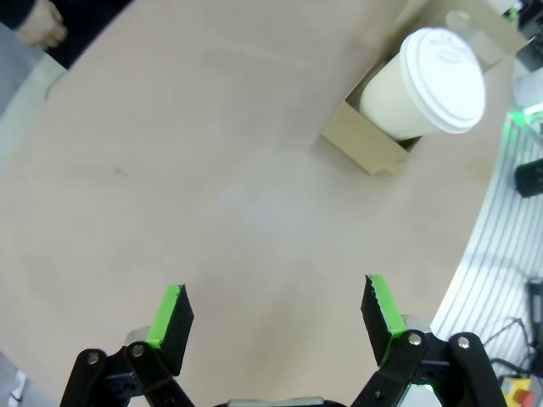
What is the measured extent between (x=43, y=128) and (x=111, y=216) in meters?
0.175

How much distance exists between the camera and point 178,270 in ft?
1.079

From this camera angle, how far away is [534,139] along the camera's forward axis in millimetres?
603

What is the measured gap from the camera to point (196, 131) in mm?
353

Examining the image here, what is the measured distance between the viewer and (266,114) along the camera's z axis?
14.36 inches

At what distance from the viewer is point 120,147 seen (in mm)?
341

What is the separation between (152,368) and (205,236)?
0.257 meters

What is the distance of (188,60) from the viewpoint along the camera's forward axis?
36.6cm

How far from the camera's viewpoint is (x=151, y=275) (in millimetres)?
325

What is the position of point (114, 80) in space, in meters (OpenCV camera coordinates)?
(-0.210, -0.172, 0.352)

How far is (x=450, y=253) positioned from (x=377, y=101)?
9.04 inches

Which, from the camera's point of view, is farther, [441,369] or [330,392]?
[330,392]

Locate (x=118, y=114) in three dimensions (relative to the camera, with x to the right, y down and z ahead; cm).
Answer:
(-19.5, -12.0, 34.6)

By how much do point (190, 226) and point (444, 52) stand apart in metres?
0.313

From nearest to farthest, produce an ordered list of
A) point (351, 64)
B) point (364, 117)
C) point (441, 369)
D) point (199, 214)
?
point (441, 369) < point (364, 117) < point (199, 214) < point (351, 64)

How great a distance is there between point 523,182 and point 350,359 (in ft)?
2.022

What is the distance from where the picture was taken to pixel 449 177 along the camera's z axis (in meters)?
0.379

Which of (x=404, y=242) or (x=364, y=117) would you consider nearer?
(x=364, y=117)

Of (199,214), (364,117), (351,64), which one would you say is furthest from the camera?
(351,64)

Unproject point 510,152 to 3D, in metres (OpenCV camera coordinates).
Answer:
(0.585, -0.137, 0.582)

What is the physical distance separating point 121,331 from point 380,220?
0.338m

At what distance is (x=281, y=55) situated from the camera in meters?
0.380
